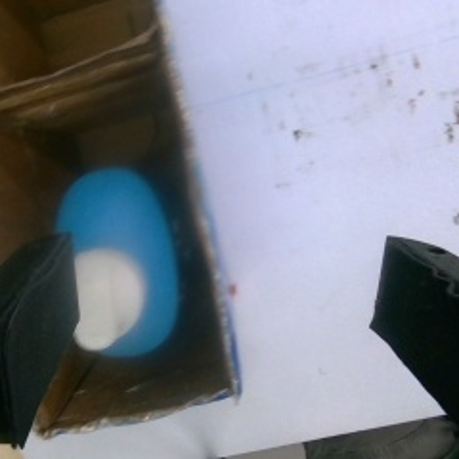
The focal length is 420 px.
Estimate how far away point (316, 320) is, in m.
0.344
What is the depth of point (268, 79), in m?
0.322
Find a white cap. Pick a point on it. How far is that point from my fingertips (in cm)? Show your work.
Where the fingertips would meet: at (219, 257), depth ≈ 11.4 cm
White cap: at (111, 284), depth ≈ 16.7 cm
Ahead = object depth − fingertip depth = 16.7 − 11.4 = 5.3 cm
Right of the fingertips ≈ -3.9 cm
Down from the fingertips ≈ 1.4 cm
Straight-line distance = √(ahead² + right² + down²) = √(5.3² + (-3.9)² + 1.4²) = 6.7 cm
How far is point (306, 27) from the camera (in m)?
0.316
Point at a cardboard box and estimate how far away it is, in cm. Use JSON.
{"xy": [71, 75], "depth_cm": 18.1}
